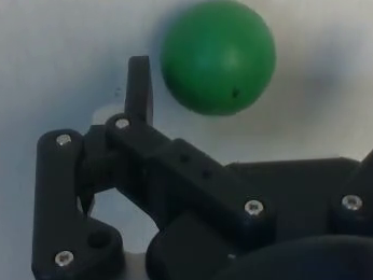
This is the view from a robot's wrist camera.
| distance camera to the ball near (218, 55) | 23.5 cm |
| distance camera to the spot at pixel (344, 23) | 27.0 cm |
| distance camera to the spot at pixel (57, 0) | 25.9 cm |
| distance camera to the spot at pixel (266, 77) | 24.7 cm |
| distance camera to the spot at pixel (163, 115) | 29.4 cm |
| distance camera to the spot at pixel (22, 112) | 29.1 cm |
